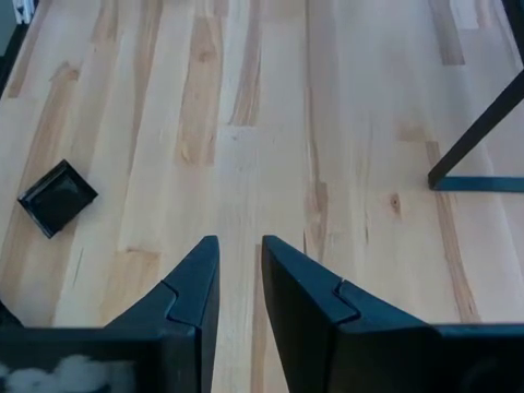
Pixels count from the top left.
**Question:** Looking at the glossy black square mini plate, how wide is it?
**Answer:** 6.1 cm

